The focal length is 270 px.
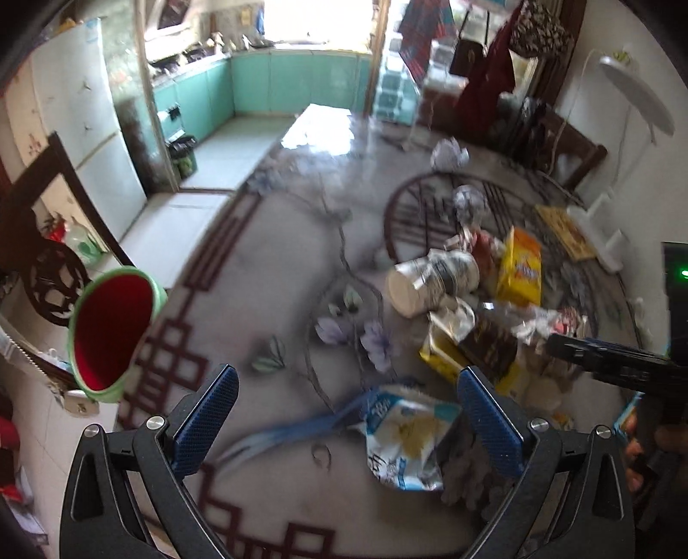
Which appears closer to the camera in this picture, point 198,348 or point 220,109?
point 198,348

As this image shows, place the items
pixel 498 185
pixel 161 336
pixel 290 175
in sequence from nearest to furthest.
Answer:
pixel 161 336 < pixel 290 175 < pixel 498 185

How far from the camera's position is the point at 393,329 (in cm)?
29.0

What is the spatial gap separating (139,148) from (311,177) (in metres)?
1.65

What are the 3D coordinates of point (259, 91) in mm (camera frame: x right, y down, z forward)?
(-842, -1969, 1978)

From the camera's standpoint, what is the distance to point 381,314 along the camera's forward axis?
0.979 ft

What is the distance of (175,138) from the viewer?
1.53m

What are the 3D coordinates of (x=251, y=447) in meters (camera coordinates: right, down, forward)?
(-0.086, 0.145, 0.203)

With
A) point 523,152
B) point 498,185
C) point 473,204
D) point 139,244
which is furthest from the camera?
point 139,244

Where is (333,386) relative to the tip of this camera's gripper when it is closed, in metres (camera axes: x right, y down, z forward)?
(-0.011, 0.059, 0.117)

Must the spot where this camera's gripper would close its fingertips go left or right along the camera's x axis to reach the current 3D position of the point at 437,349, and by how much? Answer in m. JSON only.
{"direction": "right", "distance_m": 0.079}

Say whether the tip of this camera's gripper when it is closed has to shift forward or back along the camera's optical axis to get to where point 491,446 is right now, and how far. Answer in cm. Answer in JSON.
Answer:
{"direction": "back", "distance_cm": 5.8}

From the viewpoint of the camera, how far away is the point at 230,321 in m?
0.27

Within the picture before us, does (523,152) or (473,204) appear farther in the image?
(523,152)

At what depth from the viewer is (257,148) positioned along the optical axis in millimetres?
1864

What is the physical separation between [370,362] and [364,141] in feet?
1.64

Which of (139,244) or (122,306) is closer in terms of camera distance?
(122,306)

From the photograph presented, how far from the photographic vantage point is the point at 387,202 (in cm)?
41.5

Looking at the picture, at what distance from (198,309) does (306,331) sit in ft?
0.43

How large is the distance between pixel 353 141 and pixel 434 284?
1.408 feet

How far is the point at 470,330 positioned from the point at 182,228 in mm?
1583

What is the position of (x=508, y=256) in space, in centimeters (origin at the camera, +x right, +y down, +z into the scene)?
(22.2, -4.6, 31.0)

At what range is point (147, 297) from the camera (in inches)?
16.44

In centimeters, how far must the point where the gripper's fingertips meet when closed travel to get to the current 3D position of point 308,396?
13.2

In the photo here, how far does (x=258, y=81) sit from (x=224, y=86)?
0.35m

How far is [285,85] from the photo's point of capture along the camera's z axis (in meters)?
1.92

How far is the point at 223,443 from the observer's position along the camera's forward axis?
0.20 metres
